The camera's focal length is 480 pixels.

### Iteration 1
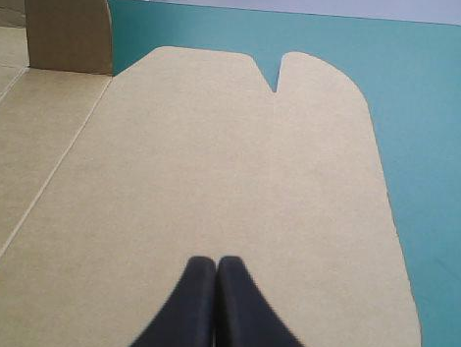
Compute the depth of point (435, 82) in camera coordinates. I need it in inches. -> 22.8 inches.
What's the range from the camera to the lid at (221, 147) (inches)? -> 17.7 inches.
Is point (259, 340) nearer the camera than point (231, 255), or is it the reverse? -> Point (259, 340).

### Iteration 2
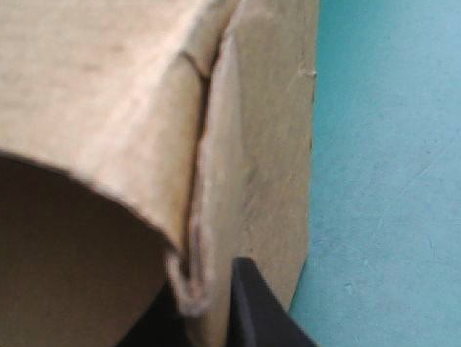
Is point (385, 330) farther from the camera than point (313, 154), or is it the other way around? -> Point (313, 154).
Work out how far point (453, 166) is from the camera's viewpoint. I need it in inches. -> 10.8 inches.
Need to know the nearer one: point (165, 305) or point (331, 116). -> Point (165, 305).
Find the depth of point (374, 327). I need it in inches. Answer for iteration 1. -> 12.5 inches.

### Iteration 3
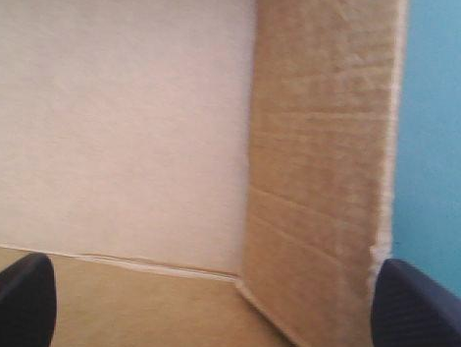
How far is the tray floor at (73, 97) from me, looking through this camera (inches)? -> 10.8 inches.
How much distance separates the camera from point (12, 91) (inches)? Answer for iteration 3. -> 11.1 inches.
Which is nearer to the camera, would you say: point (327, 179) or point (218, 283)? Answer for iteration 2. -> Point (218, 283).
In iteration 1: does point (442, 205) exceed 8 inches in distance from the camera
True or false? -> True.
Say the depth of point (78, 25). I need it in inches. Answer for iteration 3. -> 10.6 inches.
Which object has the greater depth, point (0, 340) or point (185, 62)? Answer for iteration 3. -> Point (185, 62).
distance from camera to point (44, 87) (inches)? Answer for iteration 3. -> 10.9 inches.
